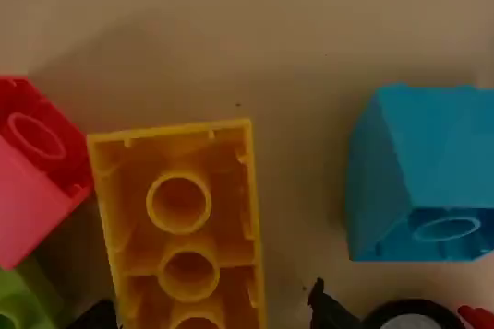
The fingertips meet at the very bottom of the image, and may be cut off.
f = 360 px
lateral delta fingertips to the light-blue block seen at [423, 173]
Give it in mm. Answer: right by 40
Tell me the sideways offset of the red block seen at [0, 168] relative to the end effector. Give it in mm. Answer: left by 38
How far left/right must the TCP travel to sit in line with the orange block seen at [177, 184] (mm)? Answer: left by 8
